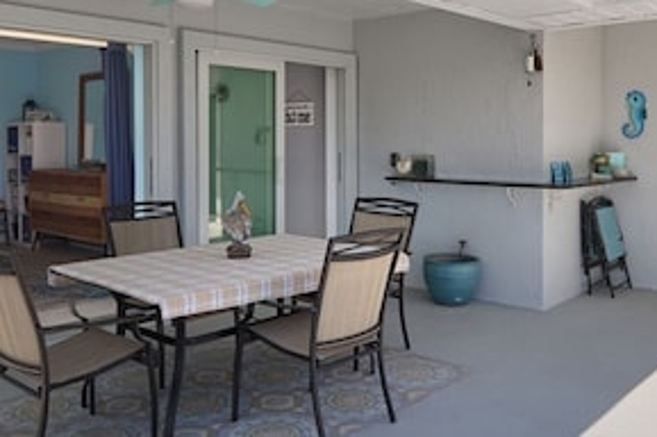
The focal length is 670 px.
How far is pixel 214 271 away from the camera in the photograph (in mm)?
3414

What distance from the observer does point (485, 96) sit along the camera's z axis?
5.73m

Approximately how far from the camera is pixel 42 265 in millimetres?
6905

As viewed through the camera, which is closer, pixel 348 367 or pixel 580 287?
pixel 348 367

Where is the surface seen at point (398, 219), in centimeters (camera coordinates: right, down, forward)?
(48, -1, 460)

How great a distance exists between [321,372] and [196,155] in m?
2.02

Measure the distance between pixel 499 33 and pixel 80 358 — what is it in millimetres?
4255

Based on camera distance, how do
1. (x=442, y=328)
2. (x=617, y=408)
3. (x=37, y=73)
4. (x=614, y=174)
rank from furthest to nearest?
(x=37, y=73), (x=614, y=174), (x=442, y=328), (x=617, y=408)

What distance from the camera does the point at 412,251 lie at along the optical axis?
6.37 m

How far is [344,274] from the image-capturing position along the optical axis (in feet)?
10.1

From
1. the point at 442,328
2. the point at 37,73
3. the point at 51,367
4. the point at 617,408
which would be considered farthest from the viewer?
the point at 37,73

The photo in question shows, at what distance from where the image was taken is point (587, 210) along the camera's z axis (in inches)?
227

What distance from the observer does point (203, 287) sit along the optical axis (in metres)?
3.08

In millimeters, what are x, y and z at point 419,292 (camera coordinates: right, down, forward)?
(815, 626, 6101)

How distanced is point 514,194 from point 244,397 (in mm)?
2891

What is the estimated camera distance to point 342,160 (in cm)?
668

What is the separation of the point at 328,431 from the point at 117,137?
358 centimetres

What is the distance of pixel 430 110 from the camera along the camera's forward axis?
6.15m

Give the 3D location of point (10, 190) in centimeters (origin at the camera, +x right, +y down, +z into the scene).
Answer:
(-415, -41, 868)

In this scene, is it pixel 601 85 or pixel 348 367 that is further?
pixel 601 85

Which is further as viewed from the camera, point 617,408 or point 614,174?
point 614,174

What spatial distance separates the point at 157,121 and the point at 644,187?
13.9 ft

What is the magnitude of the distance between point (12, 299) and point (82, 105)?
240 inches
